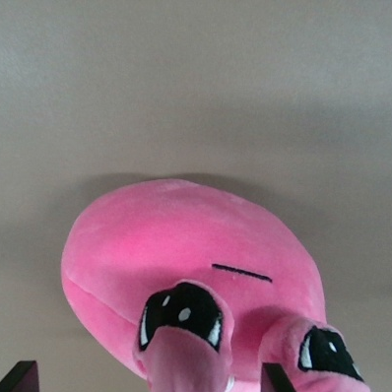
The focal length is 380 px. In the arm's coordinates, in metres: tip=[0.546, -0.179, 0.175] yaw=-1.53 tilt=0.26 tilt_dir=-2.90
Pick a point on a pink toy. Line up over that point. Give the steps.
Pink toy: at (180, 256)
Where the gripper would land: (149, 384)
Error right in the image ≈ 0.017 m
Error up in the image ≈ 0.036 m
Image right, in the arm's axes = (cos(yaw), sin(yaw)) = (cos(-1.53), sin(-1.53)) = (0.041, -0.999)
Image up, in the arm's axes = (-sin(yaw), cos(yaw)) = (0.999, 0.041)
Move = error right * image right + error up * image up = 0.017 * (0.041, -0.999) + 0.036 * (0.999, 0.041) = (0.037, -0.016) m
Target = tip + move = (0.546, -0.179) + (0.037, -0.016) = (0.583, -0.195) m
Distance to move = sqrt(0.037^2 + (-0.016)^2) = 0.040 m
Lined up already (within 0.02 m)? 0.040 >= 0.02, so no
